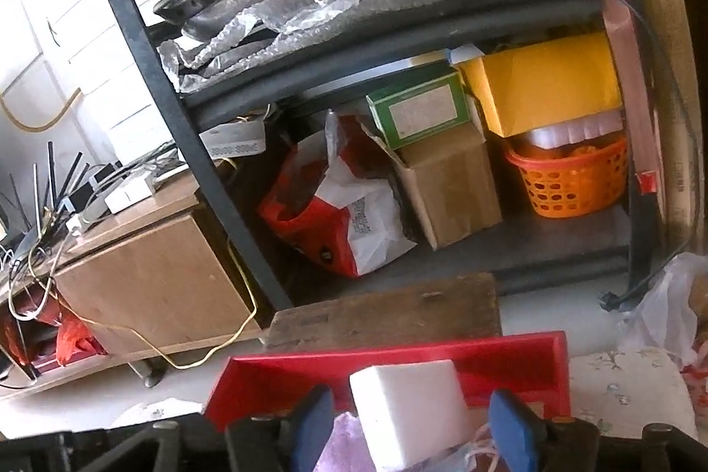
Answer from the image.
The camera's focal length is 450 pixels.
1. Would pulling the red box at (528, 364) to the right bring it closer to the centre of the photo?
no
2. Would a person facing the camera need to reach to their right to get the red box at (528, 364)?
no
